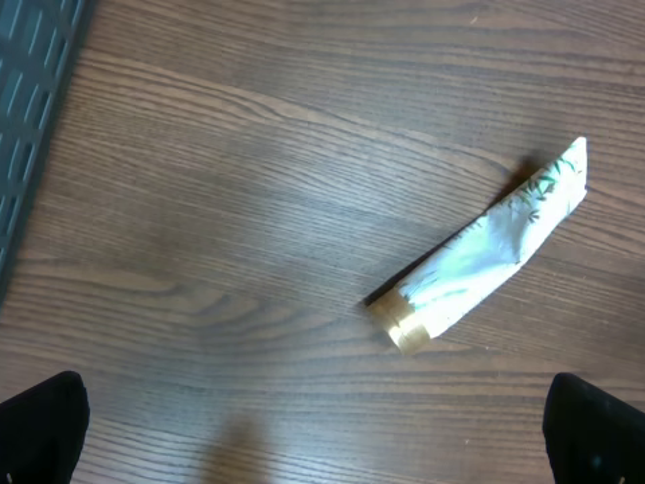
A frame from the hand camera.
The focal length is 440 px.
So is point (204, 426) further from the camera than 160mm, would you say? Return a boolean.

True

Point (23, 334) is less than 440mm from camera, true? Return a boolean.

True

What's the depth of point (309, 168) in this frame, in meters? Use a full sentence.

Point (309, 168) has a depth from the camera of 0.350m.

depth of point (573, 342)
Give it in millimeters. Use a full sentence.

From the viewpoint of this photo, point (573, 342) is 384mm away.

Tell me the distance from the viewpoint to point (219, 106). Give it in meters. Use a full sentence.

The estimated depth of point (219, 106) from the camera is 0.339m.

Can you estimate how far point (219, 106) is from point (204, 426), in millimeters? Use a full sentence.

The direct distance between point (204, 426) and point (219, 106) works out to 256mm.

